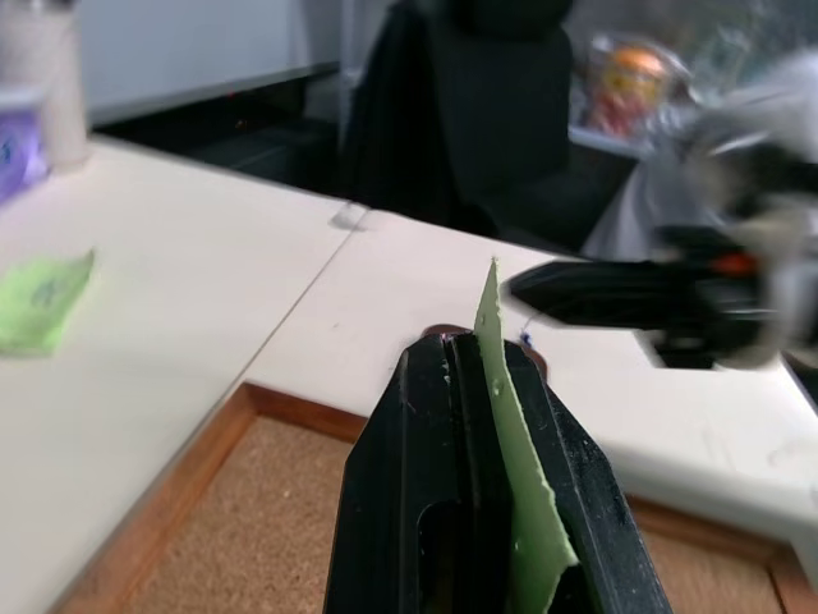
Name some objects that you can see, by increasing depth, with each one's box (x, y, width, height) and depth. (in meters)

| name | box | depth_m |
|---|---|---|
| cork board | [125, 418, 657, 196] | 0.217 |
| green sticky note | [0, 252, 95, 101] | 0.349 |
| purple container | [0, 86, 47, 119] | 0.464 |

